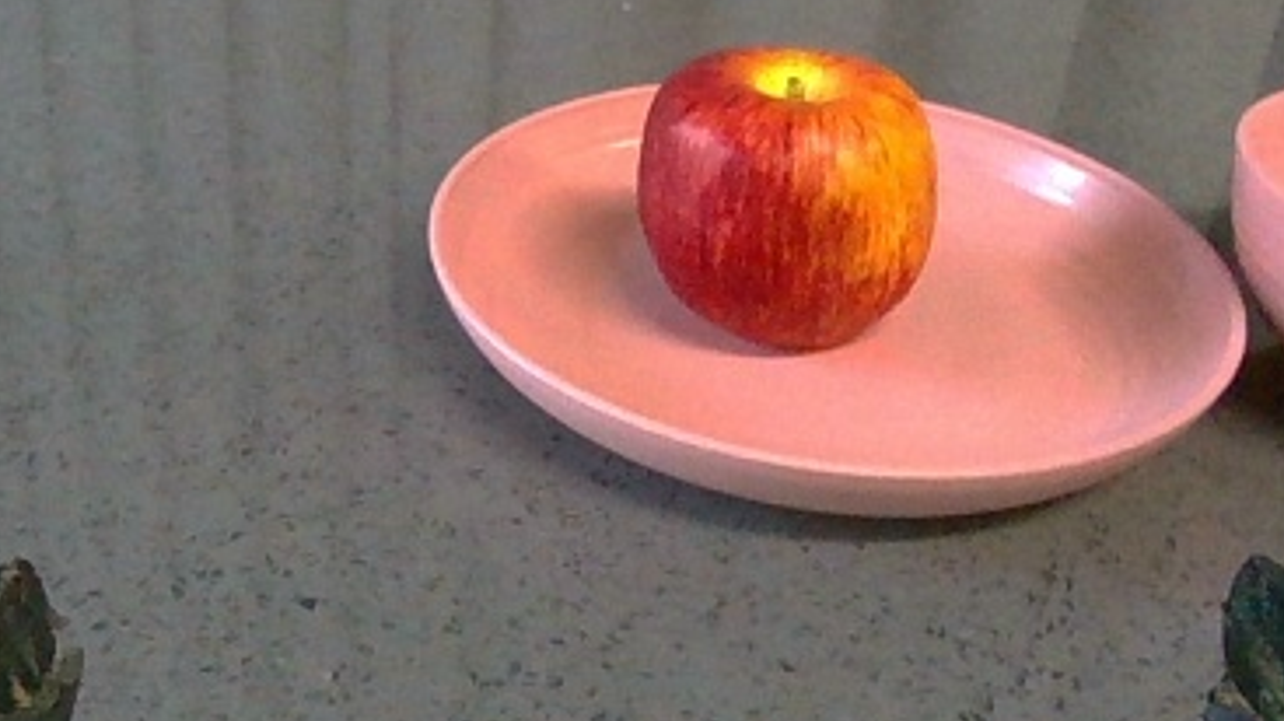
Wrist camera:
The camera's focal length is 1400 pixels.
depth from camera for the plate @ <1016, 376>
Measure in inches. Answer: approx. 13.1 in
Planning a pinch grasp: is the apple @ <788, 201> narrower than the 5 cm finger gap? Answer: no
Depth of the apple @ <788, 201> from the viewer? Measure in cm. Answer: approx. 30.9 cm
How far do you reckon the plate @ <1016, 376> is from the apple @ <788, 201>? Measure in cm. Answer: approx. 7.6 cm
